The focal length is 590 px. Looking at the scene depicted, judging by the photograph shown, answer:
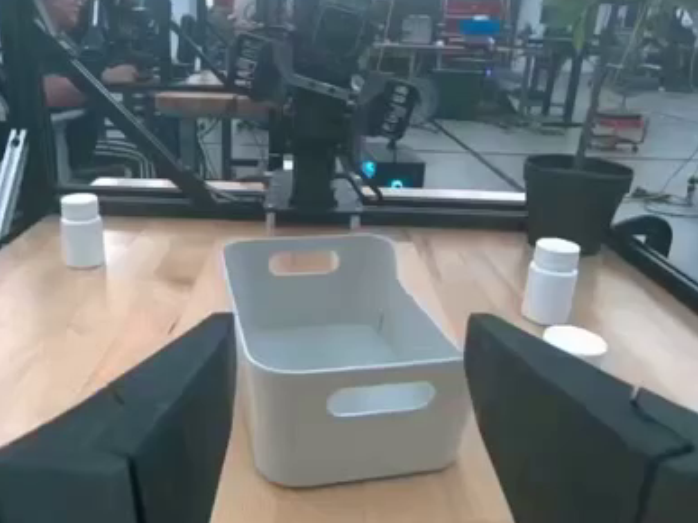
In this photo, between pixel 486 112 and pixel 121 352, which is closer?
pixel 121 352

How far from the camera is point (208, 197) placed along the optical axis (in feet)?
2.48

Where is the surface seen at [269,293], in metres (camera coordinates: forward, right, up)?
(0.476, -0.066, -0.026)

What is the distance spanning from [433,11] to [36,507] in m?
4.70

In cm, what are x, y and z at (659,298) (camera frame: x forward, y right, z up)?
(61.4, 30.8, -3.7)

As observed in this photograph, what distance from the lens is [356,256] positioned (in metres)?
0.48

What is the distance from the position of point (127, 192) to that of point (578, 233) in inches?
22.65

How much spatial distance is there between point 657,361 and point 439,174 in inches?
129.50

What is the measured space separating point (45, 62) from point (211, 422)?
73.0cm

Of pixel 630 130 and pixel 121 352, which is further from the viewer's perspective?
pixel 630 130

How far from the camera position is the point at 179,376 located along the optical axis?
0.08 metres

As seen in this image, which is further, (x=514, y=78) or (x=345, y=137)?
(x=514, y=78)

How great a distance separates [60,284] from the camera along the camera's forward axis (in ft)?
1.80

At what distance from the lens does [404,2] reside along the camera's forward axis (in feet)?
14.11

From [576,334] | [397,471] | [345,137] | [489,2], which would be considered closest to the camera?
[397,471]

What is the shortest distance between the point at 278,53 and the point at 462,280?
0.30 m

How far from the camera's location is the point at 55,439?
6.2 cm

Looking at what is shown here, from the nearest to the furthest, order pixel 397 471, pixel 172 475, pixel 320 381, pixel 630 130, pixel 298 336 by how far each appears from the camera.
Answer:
pixel 172 475, pixel 320 381, pixel 397 471, pixel 298 336, pixel 630 130

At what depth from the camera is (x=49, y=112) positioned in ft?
2.35

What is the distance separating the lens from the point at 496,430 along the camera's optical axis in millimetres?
95

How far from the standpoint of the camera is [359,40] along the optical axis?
574 millimetres

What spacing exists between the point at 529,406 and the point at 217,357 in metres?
0.05

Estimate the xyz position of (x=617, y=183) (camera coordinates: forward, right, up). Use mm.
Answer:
(672, 294, 87)
